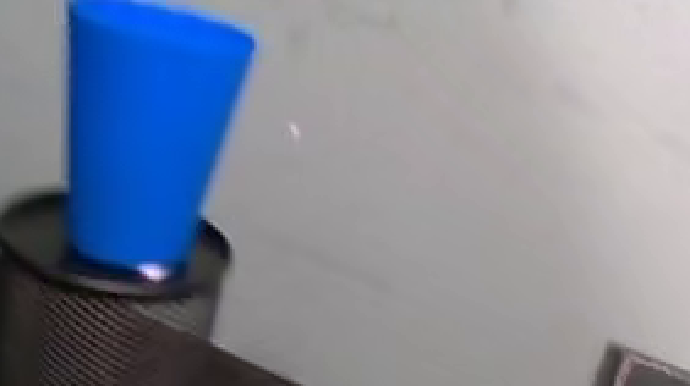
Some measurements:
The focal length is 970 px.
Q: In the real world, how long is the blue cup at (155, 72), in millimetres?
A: 94 mm
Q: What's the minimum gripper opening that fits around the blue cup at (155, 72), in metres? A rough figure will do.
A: 0.05 m
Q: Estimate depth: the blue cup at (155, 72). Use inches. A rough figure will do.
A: 12 in
